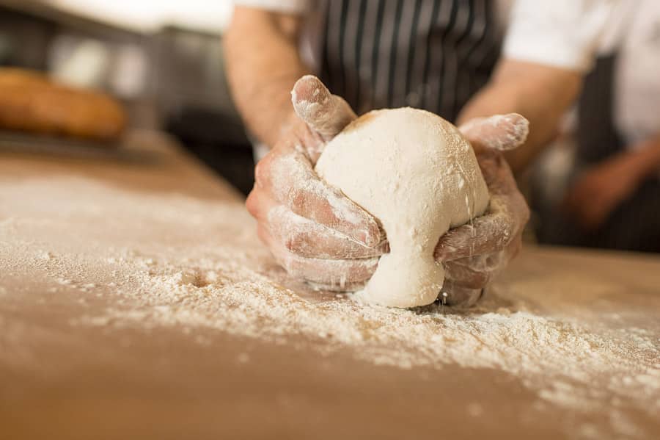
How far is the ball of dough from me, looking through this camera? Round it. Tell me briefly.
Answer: Depth: 63 cm.
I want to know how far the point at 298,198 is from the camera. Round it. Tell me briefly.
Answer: 64 cm, roughly.
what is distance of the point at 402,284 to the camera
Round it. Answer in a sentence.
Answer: It's roughly 63 cm from the lens.
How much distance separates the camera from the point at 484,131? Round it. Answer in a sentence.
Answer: It's roughly 70 cm from the lens.
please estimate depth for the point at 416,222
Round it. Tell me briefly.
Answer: Roughly 62 cm from the viewpoint.
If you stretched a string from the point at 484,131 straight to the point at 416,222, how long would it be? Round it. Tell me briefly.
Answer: Roughly 13 cm in a straight line.
